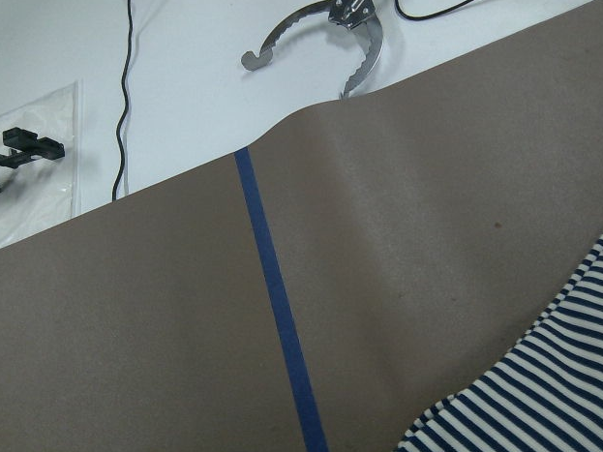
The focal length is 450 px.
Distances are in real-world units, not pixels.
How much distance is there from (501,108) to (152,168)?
1.121 feet

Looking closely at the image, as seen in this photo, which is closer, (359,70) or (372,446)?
(372,446)

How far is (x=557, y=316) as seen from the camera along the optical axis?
7.93 inches

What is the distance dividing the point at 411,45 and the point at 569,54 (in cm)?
20.3

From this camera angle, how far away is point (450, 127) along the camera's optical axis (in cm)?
26.6

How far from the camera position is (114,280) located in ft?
0.94

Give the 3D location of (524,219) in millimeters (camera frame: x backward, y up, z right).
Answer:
(-229, 3, 114)

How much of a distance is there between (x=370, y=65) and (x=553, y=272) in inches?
11.07

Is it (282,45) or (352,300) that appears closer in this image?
(352,300)

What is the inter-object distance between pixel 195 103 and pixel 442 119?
0.31 meters

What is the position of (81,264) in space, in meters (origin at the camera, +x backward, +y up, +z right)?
(-0.301, -0.026, -0.146)

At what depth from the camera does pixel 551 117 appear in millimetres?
250

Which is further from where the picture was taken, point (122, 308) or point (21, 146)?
point (21, 146)

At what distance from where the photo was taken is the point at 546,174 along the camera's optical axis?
0.24 meters

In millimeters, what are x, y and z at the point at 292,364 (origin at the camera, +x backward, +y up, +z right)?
(-230, -71, -4)

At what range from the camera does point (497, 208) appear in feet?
0.77

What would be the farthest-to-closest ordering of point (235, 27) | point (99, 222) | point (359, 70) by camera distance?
point (235, 27) > point (359, 70) > point (99, 222)

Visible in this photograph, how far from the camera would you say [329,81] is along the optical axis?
453 mm

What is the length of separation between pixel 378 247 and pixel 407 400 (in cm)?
7.9

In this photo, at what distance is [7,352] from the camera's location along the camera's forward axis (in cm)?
28.6

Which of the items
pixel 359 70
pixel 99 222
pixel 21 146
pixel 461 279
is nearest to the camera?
pixel 461 279

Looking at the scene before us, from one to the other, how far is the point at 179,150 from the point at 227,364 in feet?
0.95

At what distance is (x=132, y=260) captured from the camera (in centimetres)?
29.0
